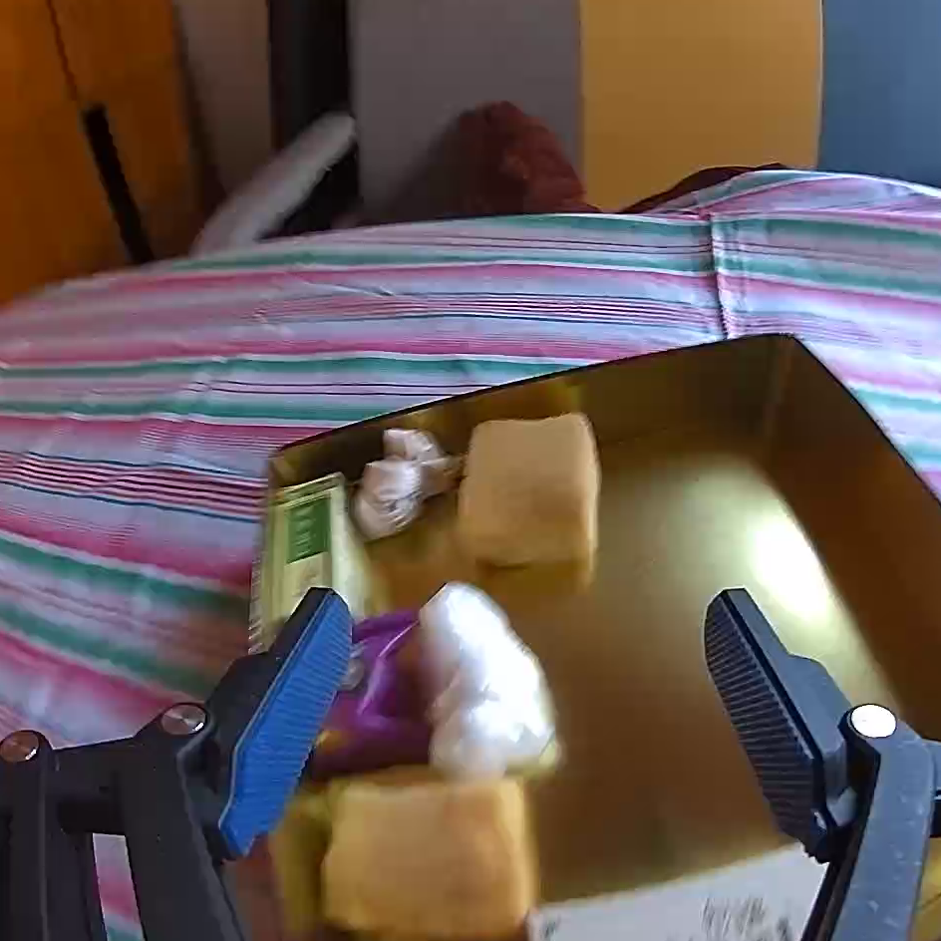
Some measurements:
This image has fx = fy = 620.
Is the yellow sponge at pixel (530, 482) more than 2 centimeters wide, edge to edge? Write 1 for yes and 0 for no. 1
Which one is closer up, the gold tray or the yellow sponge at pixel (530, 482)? yellow sponge
